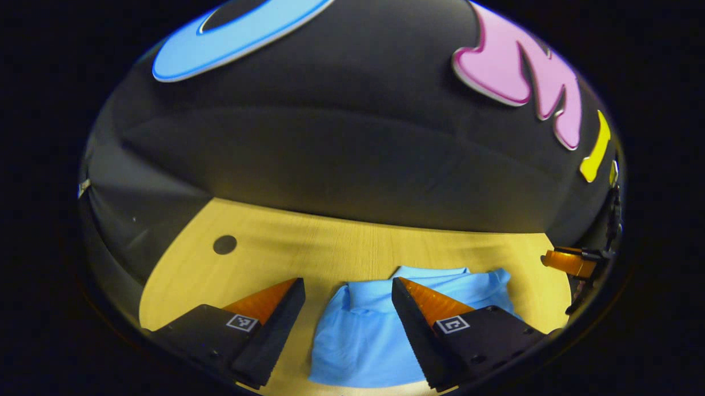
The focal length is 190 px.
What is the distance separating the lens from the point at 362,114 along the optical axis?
16.6 centimetres

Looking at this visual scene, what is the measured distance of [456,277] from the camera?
0.903 feet

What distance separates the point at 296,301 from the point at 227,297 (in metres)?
0.21

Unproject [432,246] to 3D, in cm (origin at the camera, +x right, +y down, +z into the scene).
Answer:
(17.0, 11.7, 35.4)

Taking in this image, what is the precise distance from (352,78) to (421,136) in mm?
101

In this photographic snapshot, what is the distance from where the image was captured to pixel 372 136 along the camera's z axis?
7.44 inches

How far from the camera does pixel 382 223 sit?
1.260ft

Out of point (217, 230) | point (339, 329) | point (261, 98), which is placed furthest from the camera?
point (217, 230)

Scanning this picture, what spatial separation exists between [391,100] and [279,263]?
319 mm

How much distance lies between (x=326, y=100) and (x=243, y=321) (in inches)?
8.04

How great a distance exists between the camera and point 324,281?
0.894 ft

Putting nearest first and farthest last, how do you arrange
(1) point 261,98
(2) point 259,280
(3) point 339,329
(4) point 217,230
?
(1) point 261,98 < (3) point 339,329 < (2) point 259,280 < (4) point 217,230

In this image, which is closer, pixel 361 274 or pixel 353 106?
pixel 353 106

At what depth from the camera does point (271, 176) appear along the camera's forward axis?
0.26 meters

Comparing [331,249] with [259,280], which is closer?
[259,280]

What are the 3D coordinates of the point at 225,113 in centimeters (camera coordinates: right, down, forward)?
(-15.1, -11.4, 15.7)

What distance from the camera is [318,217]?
15.39 inches

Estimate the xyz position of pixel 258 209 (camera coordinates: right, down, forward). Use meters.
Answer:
(-0.219, 0.029, 0.390)

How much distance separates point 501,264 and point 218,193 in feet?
2.30

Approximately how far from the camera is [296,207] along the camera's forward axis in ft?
1.16

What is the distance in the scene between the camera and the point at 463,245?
35.8 centimetres

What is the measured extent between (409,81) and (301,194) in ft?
0.81
